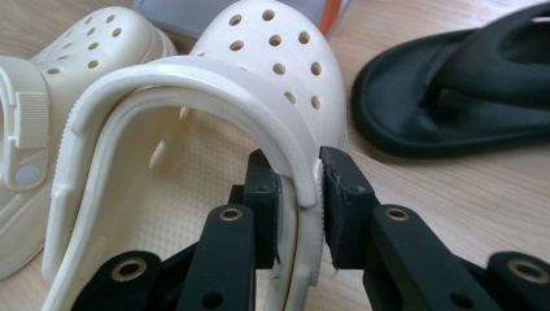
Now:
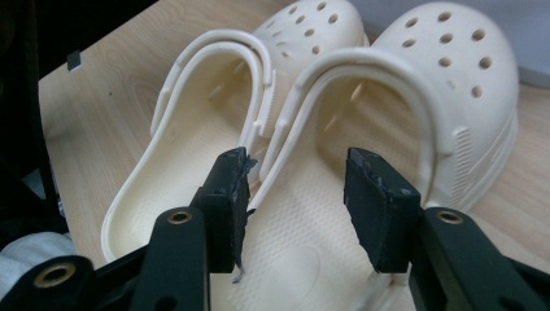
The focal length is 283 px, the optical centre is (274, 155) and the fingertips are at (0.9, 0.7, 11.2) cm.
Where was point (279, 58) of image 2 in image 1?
[38, 78]
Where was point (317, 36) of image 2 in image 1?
[98, 50]
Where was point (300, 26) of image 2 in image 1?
[88, 38]
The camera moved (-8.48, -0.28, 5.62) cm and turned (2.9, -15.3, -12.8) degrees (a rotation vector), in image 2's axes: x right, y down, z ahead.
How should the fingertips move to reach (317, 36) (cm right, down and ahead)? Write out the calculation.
In image 1: (98, 50)
Lens distortion: small
Corrected for the turn = (98, 50) rotated by (-2.9, 15.3, 12.8) degrees = (213, 52)
Parallax in x = 213 − 317 = -104 px
Pixels from centre = 213 − 274 = -61 px
Depth = (focal length × move right − pixels from centre × move ahead) ÷ parallax = (283 × (-8.48) − (-61) × 5.62) ÷ (-104) = (-2399.84 − (-342.82)) ÷ (-104) = -2057.02 ÷ (-104) = 19.8 cm
Right of the camera = (x − centre x) × depth ÷ focal length = (317 − 274) × 19.8 ÷ 283 = 3.0 cm
Down from the camera = (y − centre y) × depth ÷ focal length = (36 − 155) × 19.8 ÷ 283 = -8.3 cm
Offset = (right, down, depth) − fingertips = (3.0, -8.3, 19.8) − (0.9, 0.7, 11.2) = (2.1, -9.0, 8.6) cm
Would closing now pinch that exact spot? no
